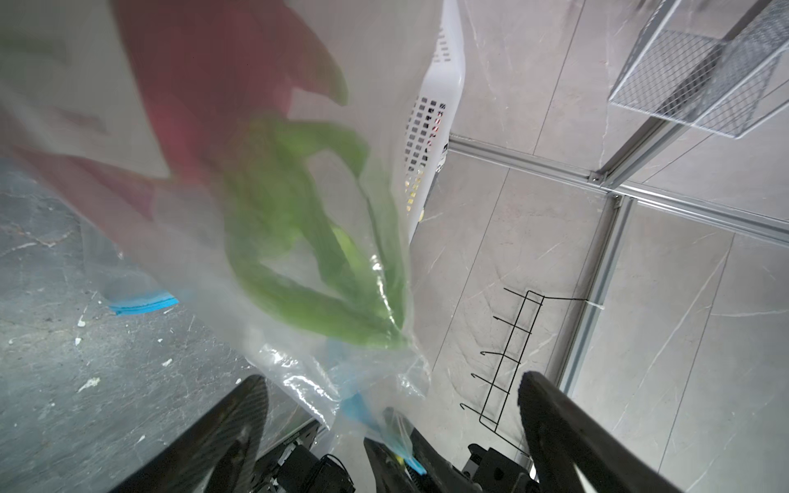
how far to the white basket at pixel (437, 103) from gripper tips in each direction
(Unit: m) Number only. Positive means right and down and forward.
[+0.063, -0.067, +0.377]
